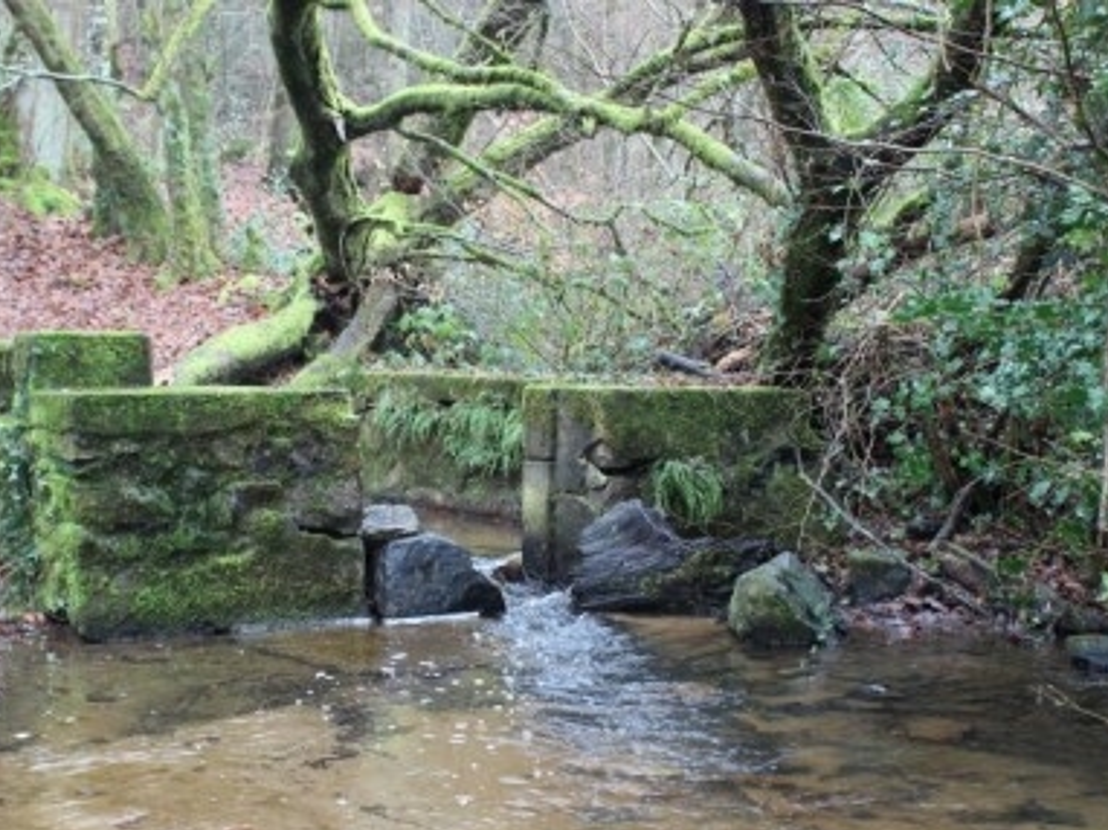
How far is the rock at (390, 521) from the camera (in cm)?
957.0
